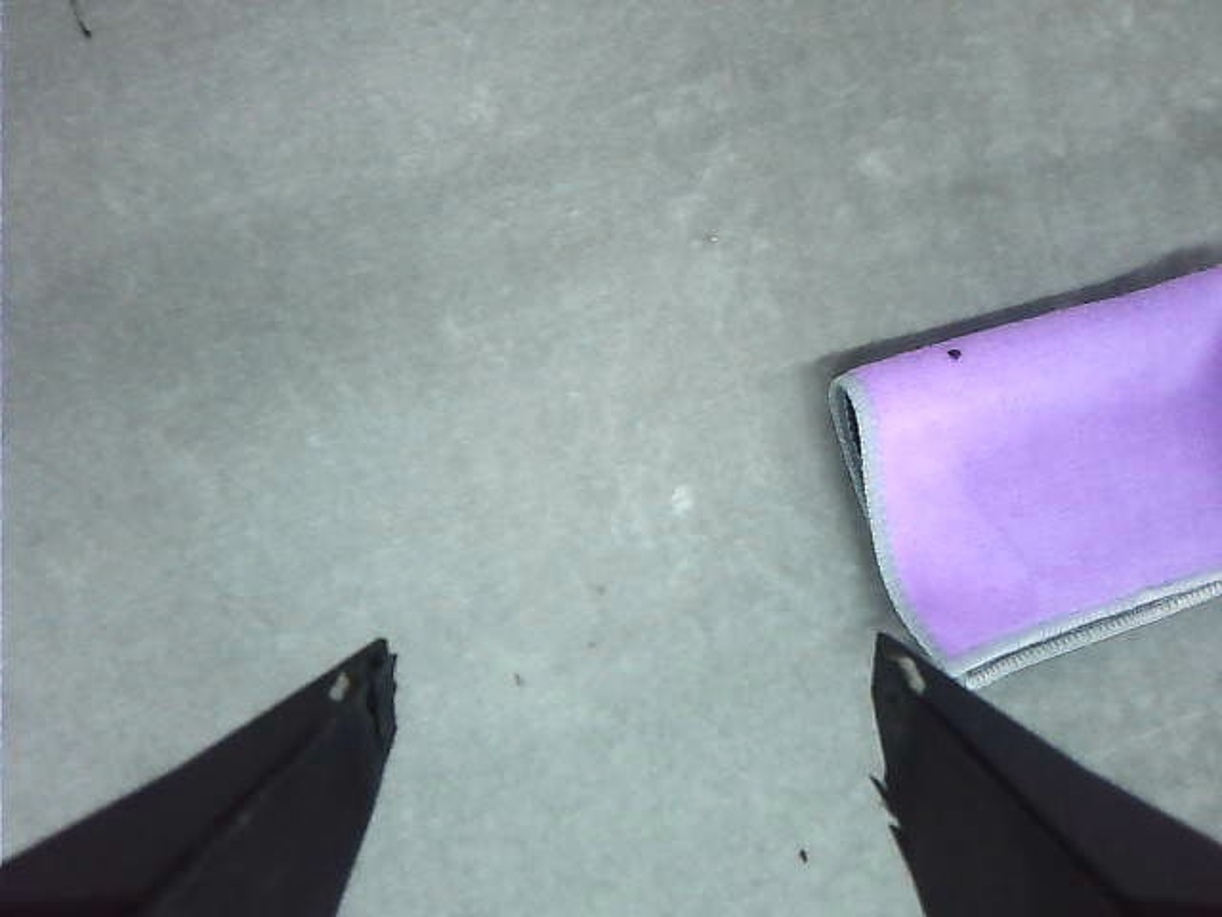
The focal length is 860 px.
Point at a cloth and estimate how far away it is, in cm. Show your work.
Location: (1037, 457)
Edge pixels: (1021, 322), (1112, 632)
Size in pixels = √((1112 - 1021)² + (632 - 322)²) = 323 px
Actual size ≈ 12.6 cm
Depth = focal length · actual size / size in pixels = 860 · 12.6 / 323 = 33.5 cm
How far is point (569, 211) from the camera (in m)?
0.313
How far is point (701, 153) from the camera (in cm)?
32.0
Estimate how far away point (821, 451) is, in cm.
32.6
